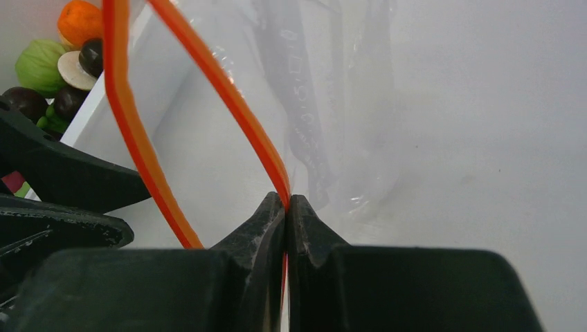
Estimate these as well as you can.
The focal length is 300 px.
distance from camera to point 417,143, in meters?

Roughly 0.398 m from the viewpoint.

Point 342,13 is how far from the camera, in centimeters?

Approximately 48.1 cm.

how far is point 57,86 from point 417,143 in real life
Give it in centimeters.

Around 57.2 cm.

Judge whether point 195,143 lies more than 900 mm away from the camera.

No.

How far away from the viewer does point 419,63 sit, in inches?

It's 17.0 in away.

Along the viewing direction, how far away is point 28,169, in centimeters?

Maybe 19.9 cm.

